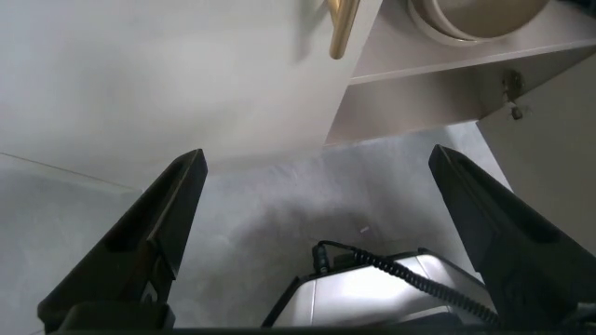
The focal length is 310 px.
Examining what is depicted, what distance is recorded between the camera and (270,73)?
0.942ft

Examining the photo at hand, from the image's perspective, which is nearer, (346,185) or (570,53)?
(570,53)

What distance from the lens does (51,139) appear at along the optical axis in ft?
1.076

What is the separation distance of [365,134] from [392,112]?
7.8 centimetres

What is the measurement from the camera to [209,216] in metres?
0.729

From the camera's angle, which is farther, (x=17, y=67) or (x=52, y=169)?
(x=52, y=169)

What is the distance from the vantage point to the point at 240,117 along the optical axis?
37.8 centimetres

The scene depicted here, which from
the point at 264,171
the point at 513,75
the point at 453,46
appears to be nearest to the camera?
the point at 453,46

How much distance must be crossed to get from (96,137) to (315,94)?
0.257m

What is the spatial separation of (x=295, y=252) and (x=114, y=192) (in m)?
0.412

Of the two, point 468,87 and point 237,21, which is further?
point 468,87

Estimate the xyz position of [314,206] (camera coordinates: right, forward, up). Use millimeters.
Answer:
(42, 750, -85)

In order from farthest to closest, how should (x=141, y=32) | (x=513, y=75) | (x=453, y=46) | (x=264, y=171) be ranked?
(x=264, y=171) > (x=513, y=75) > (x=453, y=46) > (x=141, y=32)

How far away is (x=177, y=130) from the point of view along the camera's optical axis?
0.377 meters

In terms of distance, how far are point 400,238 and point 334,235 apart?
16.5cm

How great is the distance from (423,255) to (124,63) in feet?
1.655

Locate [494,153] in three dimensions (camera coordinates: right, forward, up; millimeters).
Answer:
(419, 640, 39)

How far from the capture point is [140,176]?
540mm

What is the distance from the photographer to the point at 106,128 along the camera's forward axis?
33.0cm

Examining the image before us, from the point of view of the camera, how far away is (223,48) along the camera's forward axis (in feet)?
0.776

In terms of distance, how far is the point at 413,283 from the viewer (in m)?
0.489

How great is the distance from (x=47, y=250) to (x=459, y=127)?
2.906 feet

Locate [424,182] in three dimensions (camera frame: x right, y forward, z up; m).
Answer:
(0.324, 0.772, -0.029)
